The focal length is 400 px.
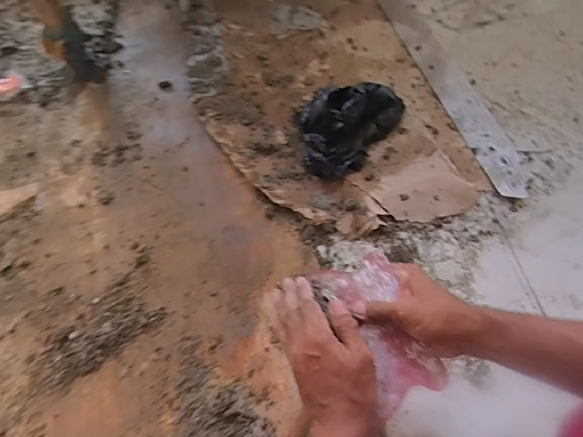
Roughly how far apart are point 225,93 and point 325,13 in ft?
1.259

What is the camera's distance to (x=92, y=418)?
0.571m

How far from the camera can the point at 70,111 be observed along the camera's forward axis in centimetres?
90.9

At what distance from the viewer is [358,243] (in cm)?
69.9

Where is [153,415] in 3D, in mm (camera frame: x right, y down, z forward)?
(-198, 284, 570)

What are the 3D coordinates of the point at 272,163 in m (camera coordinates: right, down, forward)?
(-0.039, -0.109, 0.789)

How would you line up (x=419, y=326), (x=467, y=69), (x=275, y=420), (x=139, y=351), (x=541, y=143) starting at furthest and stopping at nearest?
1. (x=467, y=69)
2. (x=541, y=143)
3. (x=139, y=351)
4. (x=275, y=420)
5. (x=419, y=326)

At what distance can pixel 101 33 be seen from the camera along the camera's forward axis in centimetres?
105.7

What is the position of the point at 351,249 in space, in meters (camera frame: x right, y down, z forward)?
(0.105, 0.055, 0.695)

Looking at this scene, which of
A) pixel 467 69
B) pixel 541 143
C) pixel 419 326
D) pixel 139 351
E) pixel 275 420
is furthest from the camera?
pixel 467 69

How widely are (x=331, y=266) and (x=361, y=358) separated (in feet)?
0.933

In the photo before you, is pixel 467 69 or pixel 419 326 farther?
pixel 467 69

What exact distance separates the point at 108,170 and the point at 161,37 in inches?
17.52

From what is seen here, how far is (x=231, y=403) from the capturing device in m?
0.561

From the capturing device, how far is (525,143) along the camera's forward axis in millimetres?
790

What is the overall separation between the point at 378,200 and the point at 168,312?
1.349ft

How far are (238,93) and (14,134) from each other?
0.501 m

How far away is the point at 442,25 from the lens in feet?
3.311

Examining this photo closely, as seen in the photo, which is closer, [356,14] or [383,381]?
[383,381]

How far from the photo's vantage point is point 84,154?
33.00 inches

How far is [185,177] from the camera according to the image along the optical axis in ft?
2.589

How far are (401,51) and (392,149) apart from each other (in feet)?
1.011

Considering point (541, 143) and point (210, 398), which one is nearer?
point (210, 398)
